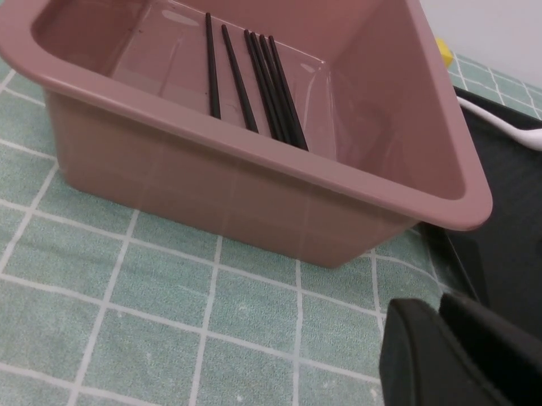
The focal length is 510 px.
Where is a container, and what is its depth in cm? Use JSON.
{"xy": [237, 149], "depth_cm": 19.7}
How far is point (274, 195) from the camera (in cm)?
23.5
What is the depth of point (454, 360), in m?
0.092
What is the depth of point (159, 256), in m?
0.259
